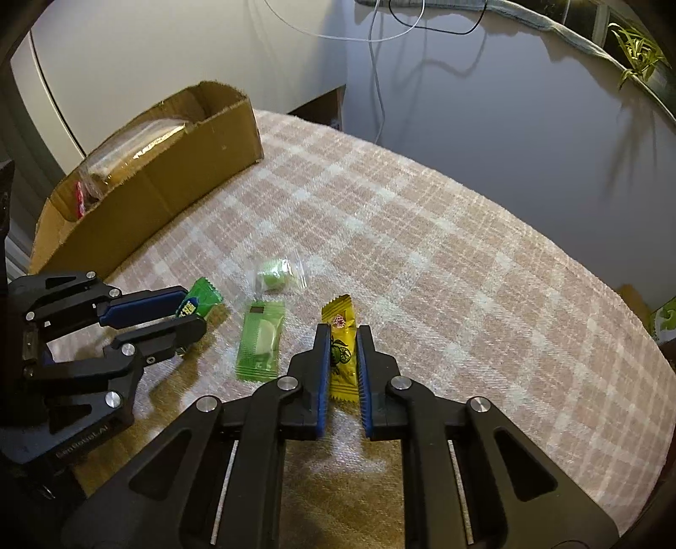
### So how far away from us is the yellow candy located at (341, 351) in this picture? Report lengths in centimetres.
About 11.1 centimetres.

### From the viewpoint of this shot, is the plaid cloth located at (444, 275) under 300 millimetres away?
Yes.

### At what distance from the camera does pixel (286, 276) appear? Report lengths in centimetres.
About 15.2 centimetres.

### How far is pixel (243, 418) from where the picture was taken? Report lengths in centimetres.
About 6.6 centimetres.

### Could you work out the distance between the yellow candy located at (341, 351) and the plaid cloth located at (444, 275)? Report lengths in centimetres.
About 8.3 centimetres.

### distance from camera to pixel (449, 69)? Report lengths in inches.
About 15.9 inches.

